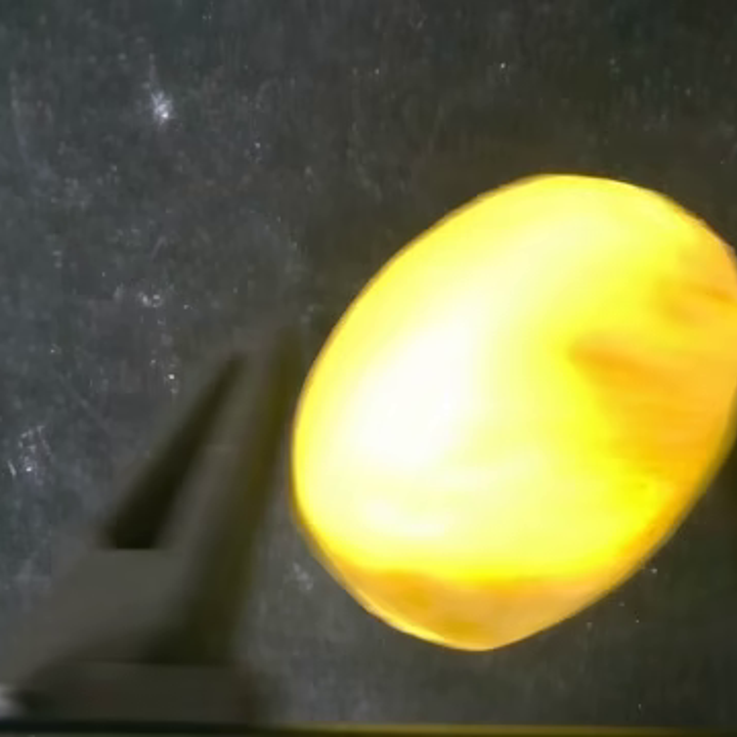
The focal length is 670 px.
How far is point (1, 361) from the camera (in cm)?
13.7
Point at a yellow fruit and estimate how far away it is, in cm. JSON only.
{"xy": [523, 410], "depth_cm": 8.5}
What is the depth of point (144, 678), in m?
0.065
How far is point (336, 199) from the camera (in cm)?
12.5
